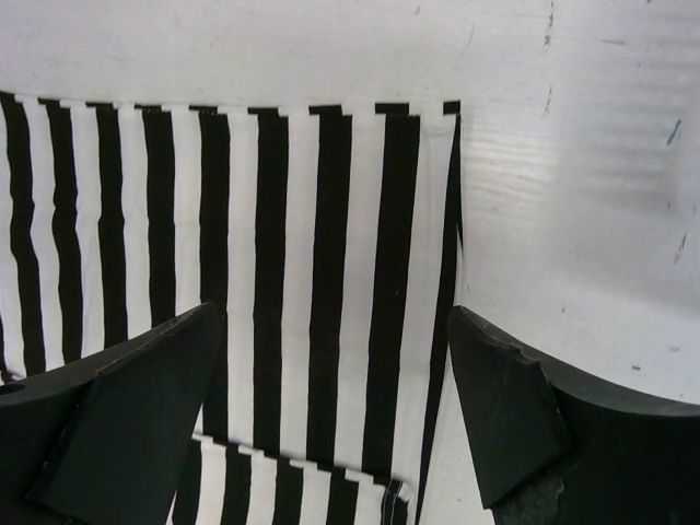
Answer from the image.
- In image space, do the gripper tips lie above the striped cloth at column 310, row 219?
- no
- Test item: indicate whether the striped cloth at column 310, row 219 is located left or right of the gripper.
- left
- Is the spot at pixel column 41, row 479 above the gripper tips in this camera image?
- no
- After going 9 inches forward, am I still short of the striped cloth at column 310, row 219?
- no
